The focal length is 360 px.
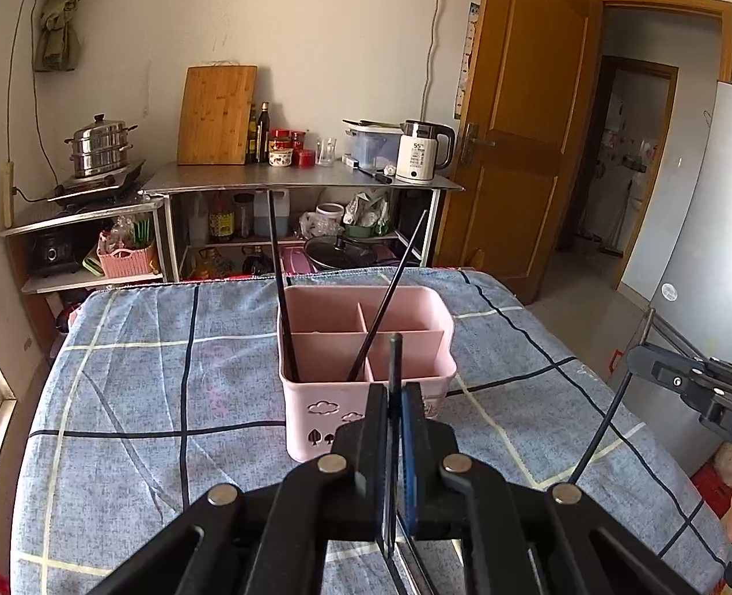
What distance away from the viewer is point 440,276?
0.66 m

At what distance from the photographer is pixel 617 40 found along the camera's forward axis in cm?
183.8

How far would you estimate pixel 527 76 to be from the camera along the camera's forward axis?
1228 millimetres

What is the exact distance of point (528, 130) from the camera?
1.38m

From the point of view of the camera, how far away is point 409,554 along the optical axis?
0.23 m

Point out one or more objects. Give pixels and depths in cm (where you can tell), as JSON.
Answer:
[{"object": "checked cloth", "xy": [155, 367], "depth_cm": 38.2}, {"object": "black chopstick", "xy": [394, 367]}]

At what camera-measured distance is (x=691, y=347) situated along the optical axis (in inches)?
26.28

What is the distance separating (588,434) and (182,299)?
60.2cm

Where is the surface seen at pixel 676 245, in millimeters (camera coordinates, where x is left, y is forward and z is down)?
(-879, 711, -153)

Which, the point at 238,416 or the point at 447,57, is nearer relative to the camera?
the point at 238,416

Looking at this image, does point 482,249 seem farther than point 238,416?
Yes

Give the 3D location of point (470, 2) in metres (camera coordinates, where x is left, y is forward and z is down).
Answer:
(-0.493, 1.266, -1.501)

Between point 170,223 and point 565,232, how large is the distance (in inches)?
125.11

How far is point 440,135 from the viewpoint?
1227 millimetres

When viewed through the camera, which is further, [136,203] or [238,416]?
[136,203]

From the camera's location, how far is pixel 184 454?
0.945ft

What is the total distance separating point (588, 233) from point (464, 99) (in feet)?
8.74

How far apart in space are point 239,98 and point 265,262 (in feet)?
2.46
